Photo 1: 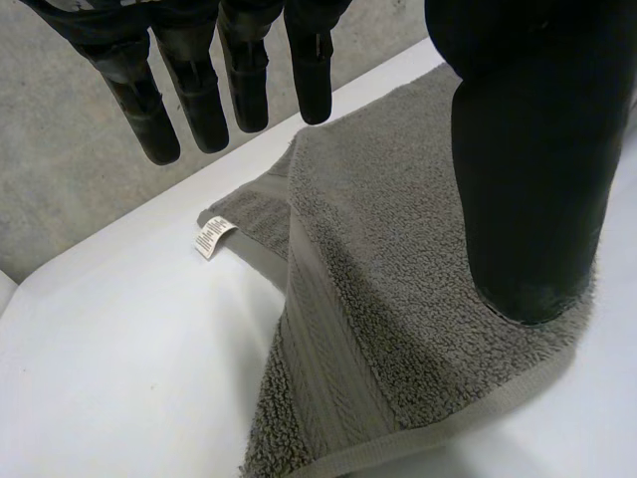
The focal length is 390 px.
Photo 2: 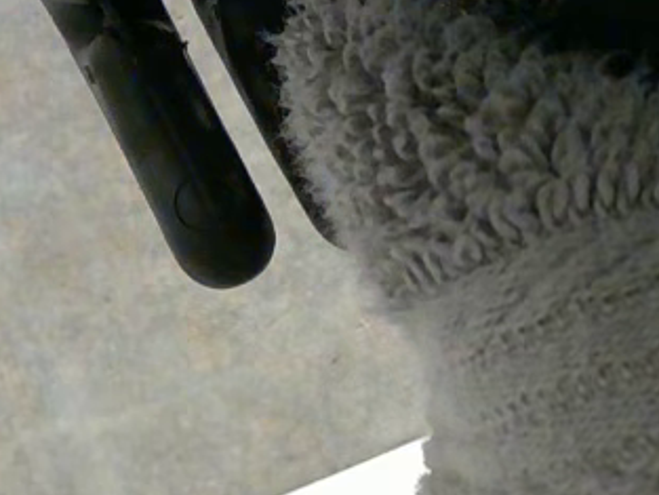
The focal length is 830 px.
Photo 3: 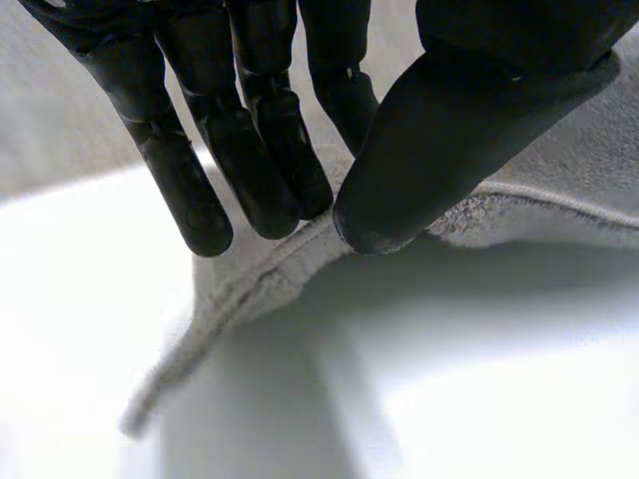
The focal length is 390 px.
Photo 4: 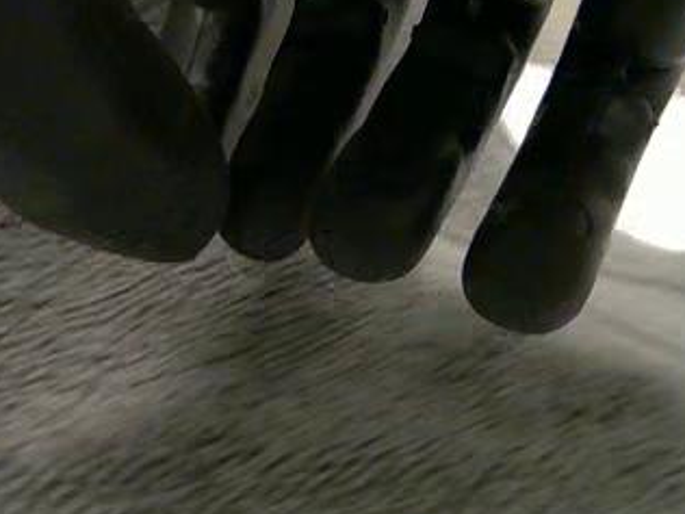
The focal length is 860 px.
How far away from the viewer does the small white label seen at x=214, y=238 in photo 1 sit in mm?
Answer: ~361 millimetres
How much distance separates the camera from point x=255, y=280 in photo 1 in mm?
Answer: ~301 millimetres
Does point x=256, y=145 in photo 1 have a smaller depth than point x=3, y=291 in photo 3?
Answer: no
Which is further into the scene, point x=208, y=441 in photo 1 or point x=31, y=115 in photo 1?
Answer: point x=31, y=115 in photo 1
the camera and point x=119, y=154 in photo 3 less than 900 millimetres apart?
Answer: yes
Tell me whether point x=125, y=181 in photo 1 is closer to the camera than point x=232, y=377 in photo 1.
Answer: no
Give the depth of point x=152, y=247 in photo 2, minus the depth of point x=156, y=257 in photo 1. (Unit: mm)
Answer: 295 millimetres
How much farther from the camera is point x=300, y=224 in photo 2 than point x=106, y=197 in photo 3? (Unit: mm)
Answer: 248 millimetres
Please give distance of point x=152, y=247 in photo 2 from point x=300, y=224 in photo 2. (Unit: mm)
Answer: ~123 millimetres
